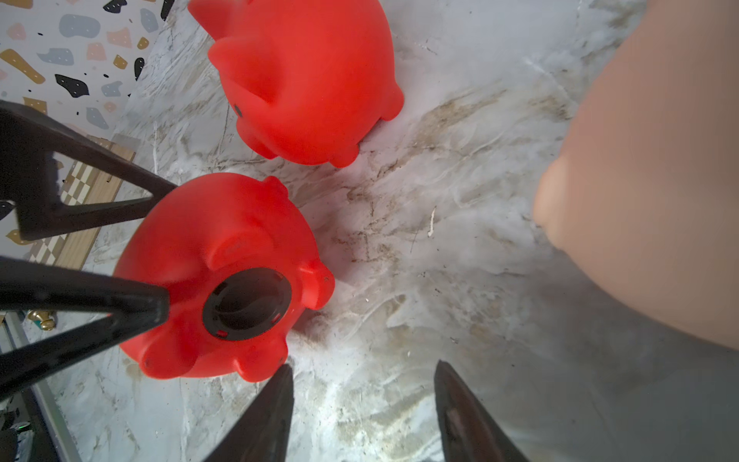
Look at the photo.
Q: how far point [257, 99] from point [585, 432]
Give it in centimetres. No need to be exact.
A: approx 22 centimetres
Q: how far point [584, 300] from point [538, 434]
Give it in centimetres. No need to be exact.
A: approx 6 centimetres
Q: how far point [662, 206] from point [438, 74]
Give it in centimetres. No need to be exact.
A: approx 17 centimetres
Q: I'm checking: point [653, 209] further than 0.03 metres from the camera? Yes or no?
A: Yes.
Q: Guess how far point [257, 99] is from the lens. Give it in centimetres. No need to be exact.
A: 14 centimetres.
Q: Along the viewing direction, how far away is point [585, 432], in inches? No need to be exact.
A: I'd say 4 inches.
